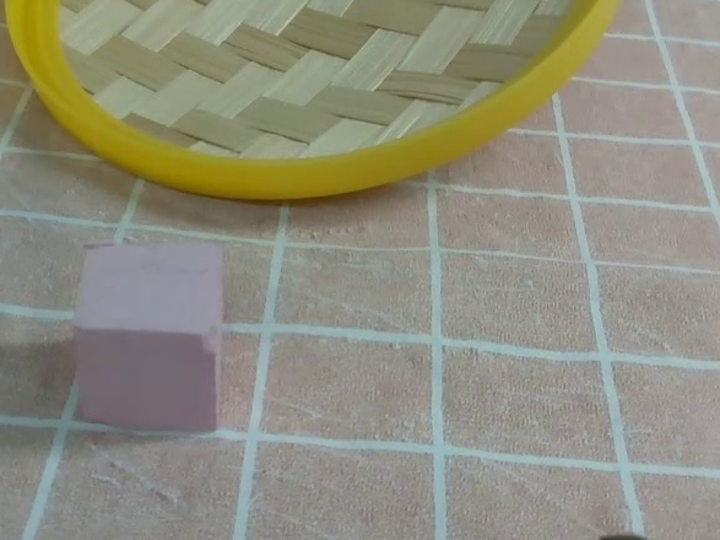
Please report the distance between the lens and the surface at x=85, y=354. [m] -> 0.268 metres
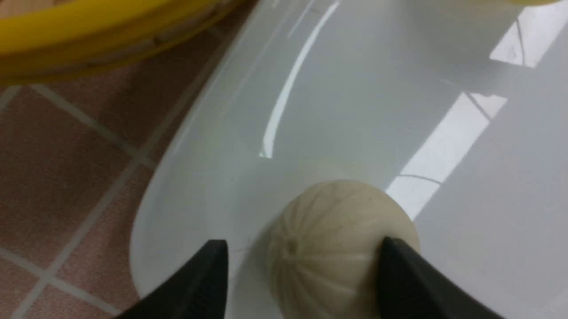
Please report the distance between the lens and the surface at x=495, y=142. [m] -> 0.165 metres
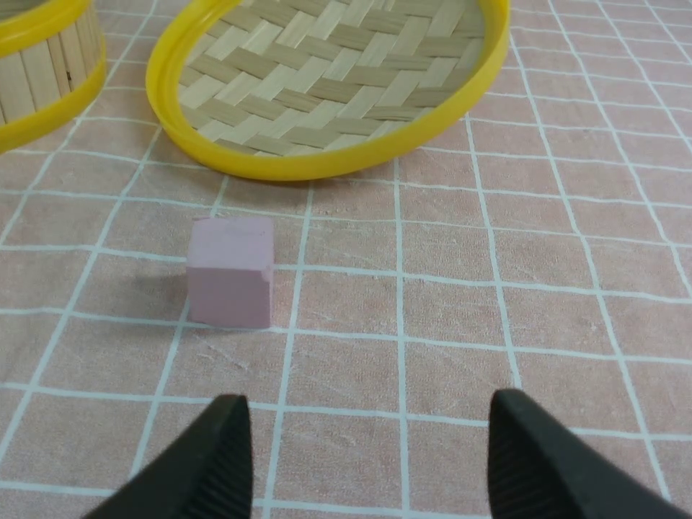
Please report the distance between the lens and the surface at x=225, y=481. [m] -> 0.097 metres
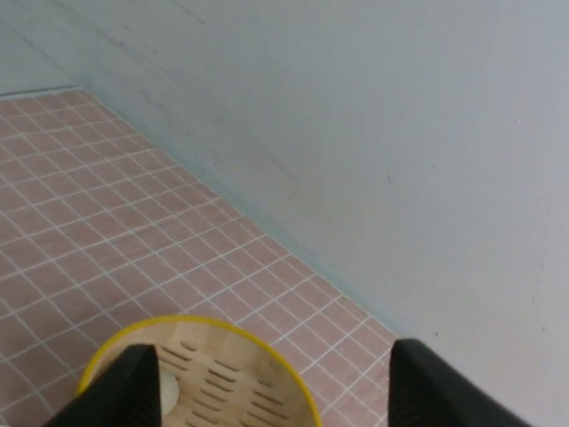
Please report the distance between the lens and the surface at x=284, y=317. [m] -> 0.754 metres
